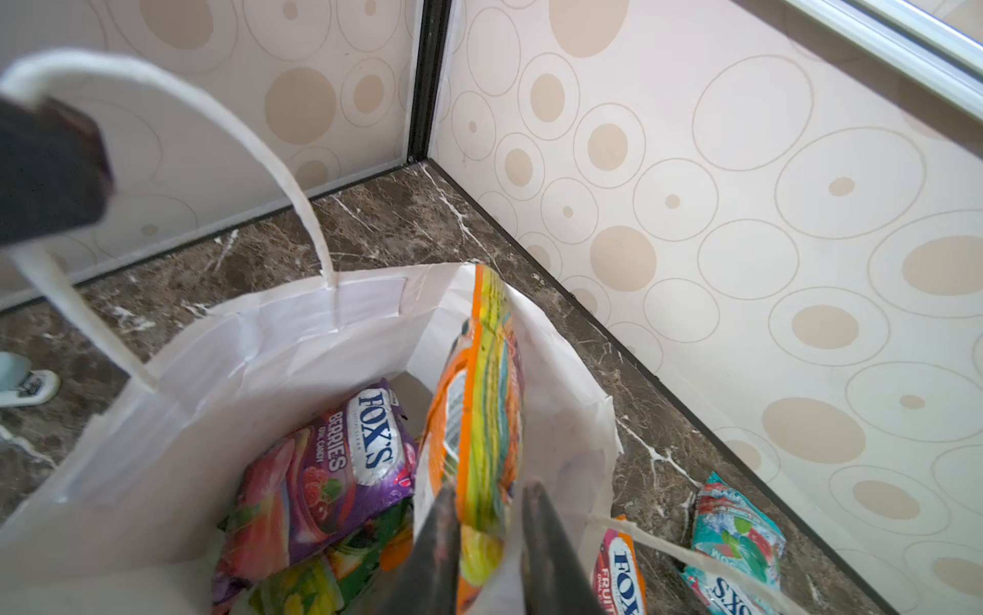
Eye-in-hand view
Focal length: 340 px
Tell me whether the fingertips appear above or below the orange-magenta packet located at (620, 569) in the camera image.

Above.

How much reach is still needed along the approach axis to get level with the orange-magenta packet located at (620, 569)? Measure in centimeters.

15.0cm.

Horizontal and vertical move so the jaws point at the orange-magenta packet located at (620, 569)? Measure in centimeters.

14.3cm to the right; 32.4cm down.

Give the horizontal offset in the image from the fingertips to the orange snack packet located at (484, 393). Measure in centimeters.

0.1cm to the left.

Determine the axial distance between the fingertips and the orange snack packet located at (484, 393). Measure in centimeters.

3.1cm.

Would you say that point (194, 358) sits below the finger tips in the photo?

No.

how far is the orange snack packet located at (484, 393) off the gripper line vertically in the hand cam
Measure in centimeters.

0.9cm up.

